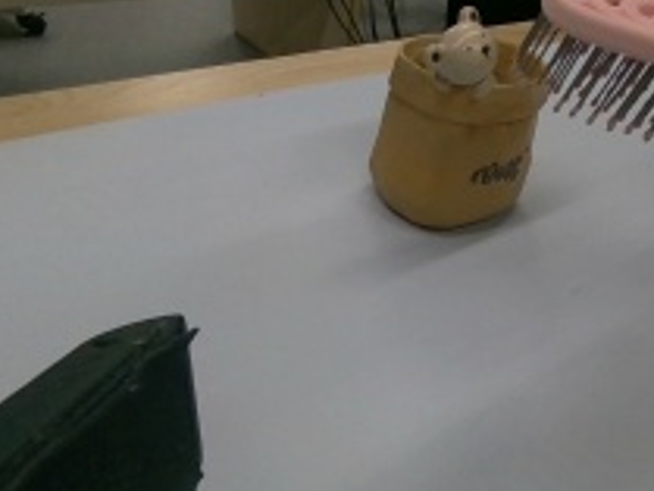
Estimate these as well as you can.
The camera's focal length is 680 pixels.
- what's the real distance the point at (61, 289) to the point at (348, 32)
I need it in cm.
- My estimate is 156.2 cm.
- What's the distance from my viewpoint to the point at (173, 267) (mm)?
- Roughly 315 mm from the viewpoint.
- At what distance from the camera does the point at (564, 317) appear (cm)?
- It's 29.6 cm away.
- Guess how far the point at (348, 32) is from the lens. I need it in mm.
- Roughly 1754 mm.
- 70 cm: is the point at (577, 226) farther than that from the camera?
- no
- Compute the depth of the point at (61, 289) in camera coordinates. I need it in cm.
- I'd estimate 30.1 cm.
